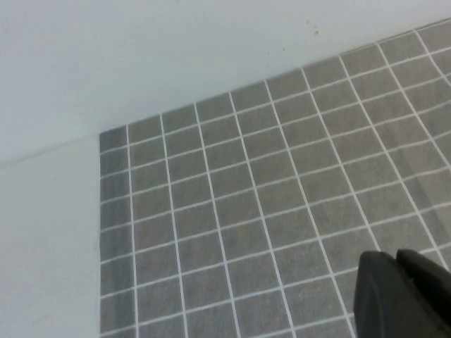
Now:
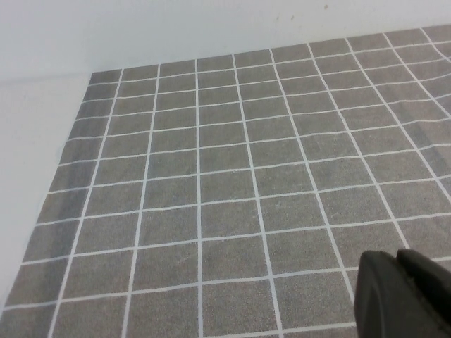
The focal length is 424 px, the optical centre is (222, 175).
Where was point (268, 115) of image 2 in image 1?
[277, 179]
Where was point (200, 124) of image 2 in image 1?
[215, 198]
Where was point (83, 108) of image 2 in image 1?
[103, 186]
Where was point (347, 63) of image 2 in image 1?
[345, 94]
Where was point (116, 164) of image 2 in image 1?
[149, 258]
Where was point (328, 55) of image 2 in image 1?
[325, 82]
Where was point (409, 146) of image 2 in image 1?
[411, 210]
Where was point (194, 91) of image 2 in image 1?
[201, 150]
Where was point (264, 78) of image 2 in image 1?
[266, 124]
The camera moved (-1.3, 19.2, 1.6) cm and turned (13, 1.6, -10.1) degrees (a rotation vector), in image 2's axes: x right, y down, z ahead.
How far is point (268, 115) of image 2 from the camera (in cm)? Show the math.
Same point in image 1: (277, 179)
Lens distortion: small
Without the rotation = (277, 179) rotated by (-13, -1.6, 10.1) degrees = (256, 285)
Shift in y = 285 - 115 = 170 px
Pixels from centre = 285 - 175 = 110 px
Depth = (focal length * move down - pixels from centre * move ahead) / shift = (424 * 19.2 - 110 * 1.6) / 170 = (8140.8 - 176) / 170 = 7964.8 / 170 = 46.9 cm
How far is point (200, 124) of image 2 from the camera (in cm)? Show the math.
Same point in image 1: (215, 198)
Lens distortion: small
Without the rotation = (215, 198) rotated by (-13, -1.6, 10.1) degrees = (190, 294)
Shift in y = 294 - 124 = 170 px
Pixels from centre = 294 - 175 = 119 px
Depth = (focal length * move down - pixels from centre * move ahead) / shift = (424 * 19.2 - 119 * 1.6) / 170 = (8140.8 - 190.4) / 170 = 7950.4 / 170 = 46.8 cm
